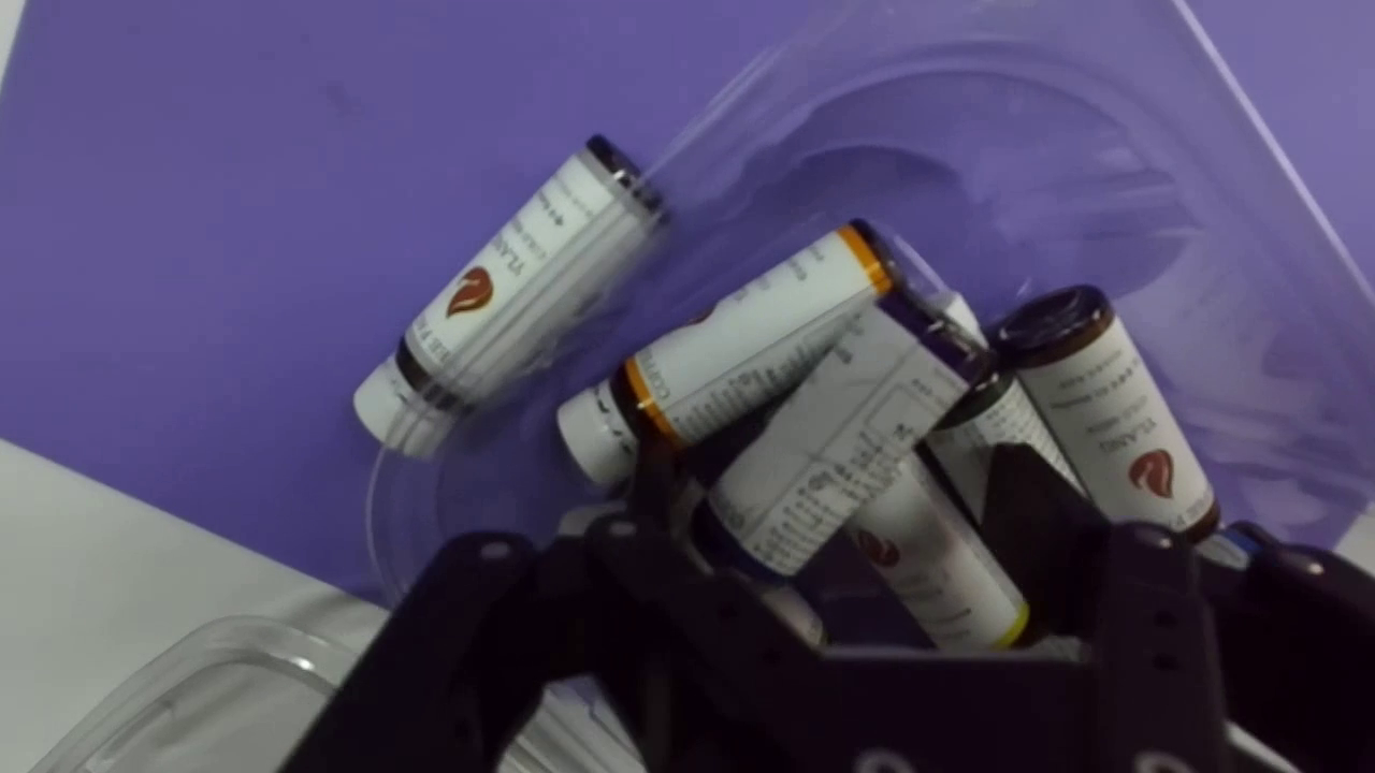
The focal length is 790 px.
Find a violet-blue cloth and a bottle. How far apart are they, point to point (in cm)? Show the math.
Violet-blue cloth: pixel (274, 154), depth ≈ 17.2 cm
Bottle: pixel (1061, 339), depth ≈ 16.5 cm
Difference in the image plane ≈ 17.4 cm
Depth difference = 17.2 − 16.5 = 0.7 cm
Total distance = √(difference in the image plane² + depth difference²) = √(17.4² + 0.7²) = 17.4 cm
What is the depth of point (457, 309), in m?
0.159
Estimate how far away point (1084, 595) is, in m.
0.129
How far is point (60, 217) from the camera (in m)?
0.175
